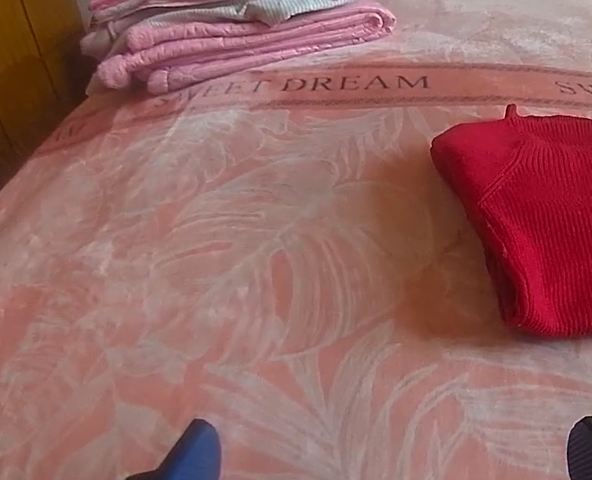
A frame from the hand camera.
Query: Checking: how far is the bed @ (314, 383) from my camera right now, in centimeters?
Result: I'd estimate 30.0 centimetres.
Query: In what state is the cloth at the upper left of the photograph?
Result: Folded and stacked
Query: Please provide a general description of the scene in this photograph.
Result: The photograph shows a bed covered with a leaf-patterned fabric that bears a band of printed lettering. A ribbed knitted item lies at the right, and a stack of cloth rests near the upper left. Dark gripper tips are partly visible along the lower edge.
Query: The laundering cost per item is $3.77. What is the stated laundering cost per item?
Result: The stated laundering cost is $3.77 per item.
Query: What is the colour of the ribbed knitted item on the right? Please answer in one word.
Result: Red
